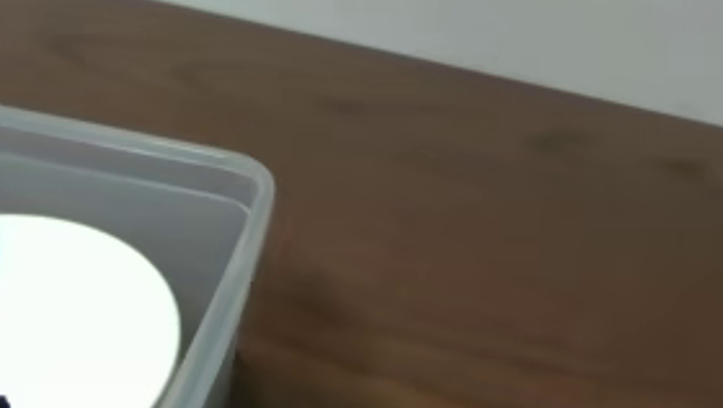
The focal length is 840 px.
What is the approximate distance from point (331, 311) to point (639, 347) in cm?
14.1

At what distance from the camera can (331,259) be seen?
1.338ft

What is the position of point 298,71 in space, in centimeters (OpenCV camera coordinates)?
(-4.2, -9.1, 57.2)

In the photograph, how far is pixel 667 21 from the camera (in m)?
0.54

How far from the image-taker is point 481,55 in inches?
23.07

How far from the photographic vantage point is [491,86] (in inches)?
23.12

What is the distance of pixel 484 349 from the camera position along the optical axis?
0.37 meters

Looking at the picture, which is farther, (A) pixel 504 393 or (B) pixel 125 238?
(A) pixel 504 393

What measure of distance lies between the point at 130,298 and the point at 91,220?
0.04 m

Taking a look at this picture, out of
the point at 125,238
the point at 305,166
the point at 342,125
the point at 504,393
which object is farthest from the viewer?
the point at 342,125

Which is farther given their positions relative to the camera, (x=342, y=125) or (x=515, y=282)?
(x=342, y=125)

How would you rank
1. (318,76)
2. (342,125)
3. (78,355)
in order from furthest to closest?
(318,76) > (342,125) > (78,355)

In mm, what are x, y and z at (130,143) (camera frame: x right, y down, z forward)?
(-77, -21, 285)

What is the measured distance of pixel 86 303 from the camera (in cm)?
27.6

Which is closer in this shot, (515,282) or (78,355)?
(78,355)

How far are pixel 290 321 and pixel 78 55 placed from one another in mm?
279

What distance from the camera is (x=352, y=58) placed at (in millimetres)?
600

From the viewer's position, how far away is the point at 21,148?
0.939 feet

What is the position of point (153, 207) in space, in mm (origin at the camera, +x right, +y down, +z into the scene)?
(-70, 1, 289)

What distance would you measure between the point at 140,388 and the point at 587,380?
197 millimetres

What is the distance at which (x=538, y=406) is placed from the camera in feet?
1.13

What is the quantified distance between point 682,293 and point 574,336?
7.7 cm

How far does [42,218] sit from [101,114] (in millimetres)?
204
